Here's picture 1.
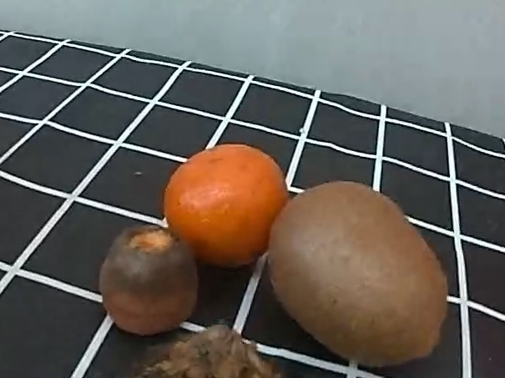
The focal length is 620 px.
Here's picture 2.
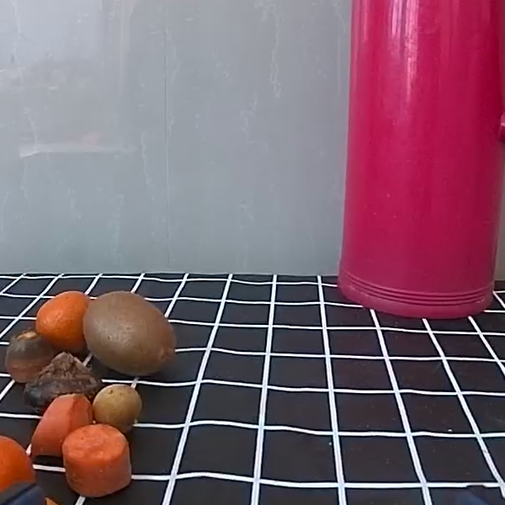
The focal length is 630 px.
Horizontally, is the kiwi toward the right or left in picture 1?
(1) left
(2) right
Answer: 2
